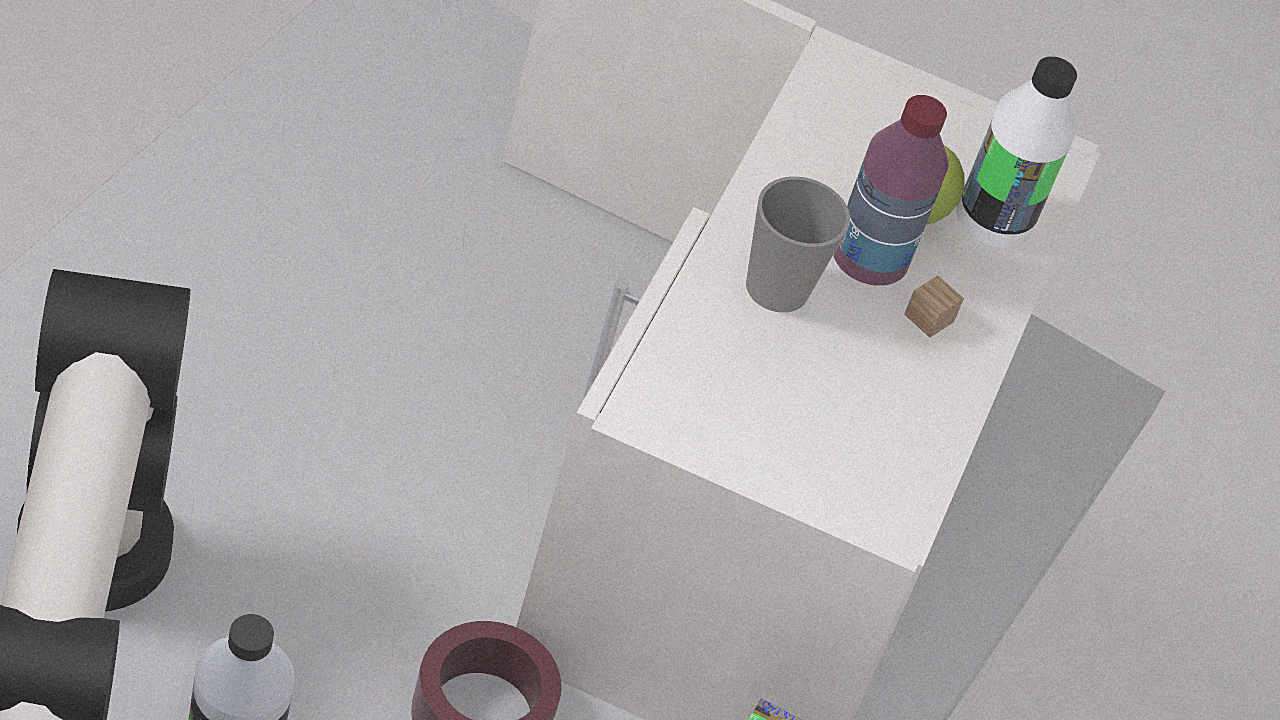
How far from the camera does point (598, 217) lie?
8.216 ft

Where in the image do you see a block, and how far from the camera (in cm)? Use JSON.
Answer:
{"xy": [933, 306], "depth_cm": 206.9}

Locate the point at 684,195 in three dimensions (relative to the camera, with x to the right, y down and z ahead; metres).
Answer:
(0.038, -0.141, 2.455)

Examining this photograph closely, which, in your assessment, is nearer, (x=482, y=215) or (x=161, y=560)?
(x=161, y=560)

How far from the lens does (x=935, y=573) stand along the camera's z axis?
7.623ft

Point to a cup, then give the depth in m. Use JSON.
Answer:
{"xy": [793, 241], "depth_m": 2.005}

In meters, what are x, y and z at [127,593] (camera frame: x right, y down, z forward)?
(-0.382, 0.174, 2.136)

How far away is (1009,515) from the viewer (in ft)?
7.80

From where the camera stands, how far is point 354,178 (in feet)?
8.13

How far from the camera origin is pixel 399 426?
2.31 m

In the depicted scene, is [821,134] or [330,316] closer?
[821,134]

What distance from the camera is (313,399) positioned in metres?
2.31

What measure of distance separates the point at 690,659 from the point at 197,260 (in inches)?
22.74

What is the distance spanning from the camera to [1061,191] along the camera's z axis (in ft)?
7.25

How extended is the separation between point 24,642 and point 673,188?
80.1 centimetres

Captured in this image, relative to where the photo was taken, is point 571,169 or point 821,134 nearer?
point 821,134

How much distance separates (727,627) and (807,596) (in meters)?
0.08

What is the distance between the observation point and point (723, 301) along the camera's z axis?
2069 mm

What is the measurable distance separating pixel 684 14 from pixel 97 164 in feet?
4.39
